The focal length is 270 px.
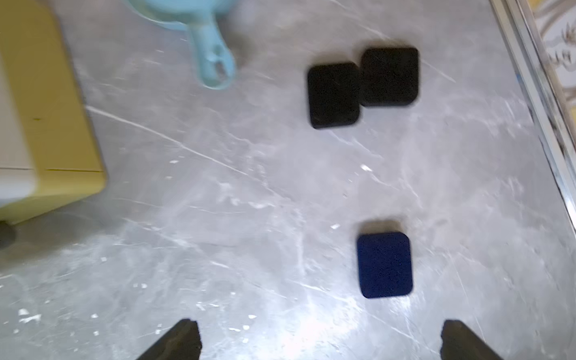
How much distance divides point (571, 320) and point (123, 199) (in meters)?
0.499

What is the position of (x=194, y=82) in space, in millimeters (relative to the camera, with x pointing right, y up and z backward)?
(-100, 99, -309)

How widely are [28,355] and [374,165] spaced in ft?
1.428

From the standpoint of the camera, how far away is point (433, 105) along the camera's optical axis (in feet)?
0.907

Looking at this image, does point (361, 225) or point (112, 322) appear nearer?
point (361, 225)

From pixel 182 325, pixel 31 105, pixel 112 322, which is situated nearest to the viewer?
pixel 182 325

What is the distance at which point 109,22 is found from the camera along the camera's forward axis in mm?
320

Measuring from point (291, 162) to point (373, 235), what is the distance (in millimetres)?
111

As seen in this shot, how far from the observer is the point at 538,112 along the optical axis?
0.874 feet

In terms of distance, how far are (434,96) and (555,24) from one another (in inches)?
6.28

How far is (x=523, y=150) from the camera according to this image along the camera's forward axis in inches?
10.44

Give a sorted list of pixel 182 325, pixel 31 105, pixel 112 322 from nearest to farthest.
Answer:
pixel 182 325
pixel 31 105
pixel 112 322

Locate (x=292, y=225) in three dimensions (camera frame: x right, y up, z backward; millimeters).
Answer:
(7, -46, -297)

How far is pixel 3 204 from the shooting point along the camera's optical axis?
248 millimetres

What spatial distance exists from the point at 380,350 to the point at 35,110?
0.399 m

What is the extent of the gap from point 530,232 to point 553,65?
0.592 feet

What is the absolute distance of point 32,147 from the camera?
10.03 inches

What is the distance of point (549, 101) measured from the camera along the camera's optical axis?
27.3 centimetres

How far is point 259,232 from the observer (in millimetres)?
301

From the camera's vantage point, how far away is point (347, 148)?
0.289 m

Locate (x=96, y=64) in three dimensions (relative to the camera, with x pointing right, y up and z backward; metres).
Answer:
(-0.209, 0.119, -0.322)

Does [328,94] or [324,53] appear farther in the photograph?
[324,53]

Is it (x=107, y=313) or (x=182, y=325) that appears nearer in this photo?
(x=182, y=325)
